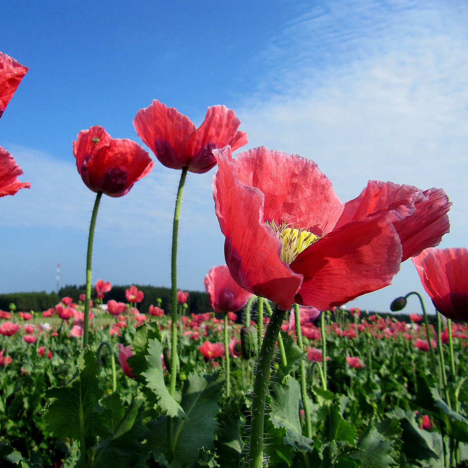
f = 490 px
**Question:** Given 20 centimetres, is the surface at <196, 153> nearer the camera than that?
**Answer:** no

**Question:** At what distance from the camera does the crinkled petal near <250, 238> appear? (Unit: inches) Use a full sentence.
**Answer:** The crinkled petal near <250, 238> lies at roughly 8.9 inches from the camera.

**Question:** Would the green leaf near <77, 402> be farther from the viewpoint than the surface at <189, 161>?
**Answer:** no

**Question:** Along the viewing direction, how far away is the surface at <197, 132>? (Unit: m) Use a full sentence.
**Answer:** The distance from the camera to the surface at <197, 132> is 0.474 metres.

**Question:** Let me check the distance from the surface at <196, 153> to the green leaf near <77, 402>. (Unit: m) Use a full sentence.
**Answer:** The vector from the surface at <196, 153> to the green leaf near <77, 402> has a length of 0.252 metres.

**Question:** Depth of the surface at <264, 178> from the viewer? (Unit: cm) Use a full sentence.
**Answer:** The estimated depth of the surface at <264, 178> from the camera is 28.7 centimetres.

